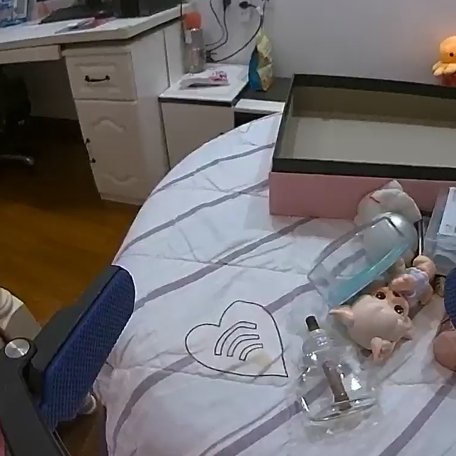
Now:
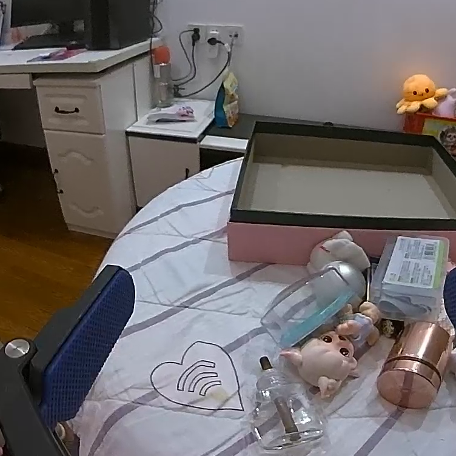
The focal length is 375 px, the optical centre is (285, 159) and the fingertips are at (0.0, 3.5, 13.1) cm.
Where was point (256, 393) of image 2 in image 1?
[302, 357]
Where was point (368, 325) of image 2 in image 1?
[423, 281]
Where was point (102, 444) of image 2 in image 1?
[130, 416]
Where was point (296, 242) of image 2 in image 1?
[343, 194]
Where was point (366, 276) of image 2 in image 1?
[418, 229]
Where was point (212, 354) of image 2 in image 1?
[253, 314]
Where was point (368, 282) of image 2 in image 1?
[420, 235]
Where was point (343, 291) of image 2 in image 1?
[396, 243]
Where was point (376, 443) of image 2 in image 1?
[431, 413]
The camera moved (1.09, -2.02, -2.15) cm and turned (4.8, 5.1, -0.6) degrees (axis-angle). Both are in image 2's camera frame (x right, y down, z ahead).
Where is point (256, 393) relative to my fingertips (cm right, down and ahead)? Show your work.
Match in image 1: (302, 357)
Lens distortion: too large to triangulate
Depth ≈ 22.5 cm
Right of the camera ≈ -2.0 cm
Down from the camera ≈ 16.4 cm
Offset = (right, down, depth) - fingertips = (-2.0, 16.4, 22.5) - (0.0, 3.5, 13.1) = (-2.0, 12.9, 9.4) cm
If I closed now, would that point be between the fingertips? no
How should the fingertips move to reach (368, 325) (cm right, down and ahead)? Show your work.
Match in image 1: (423, 281)
Lens distortion: too large to triangulate
Depth ≈ 25.5 cm
Right of the camera ≈ 6.2 cm
Down from the camera ≈ 12.4 cm
Offset = (right, down, depth) - fingertips = (6.2, 12.4, 25.5) - (0.0, 3.5, 13.1) = (6.2, 8.9, 12.4) cm
If I closed now, would that point be between the fingertips? no
